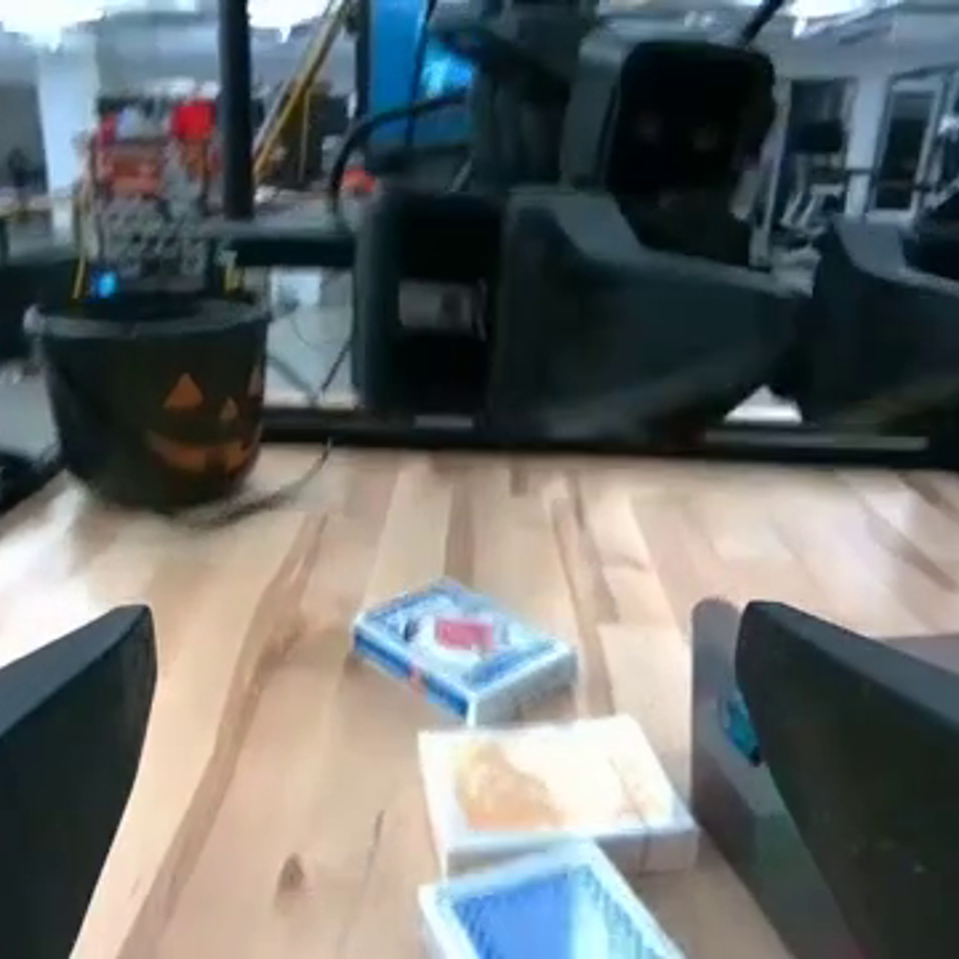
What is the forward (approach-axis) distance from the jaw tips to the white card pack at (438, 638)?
277 millimetres
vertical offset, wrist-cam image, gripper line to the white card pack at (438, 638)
down: 159 millimetres
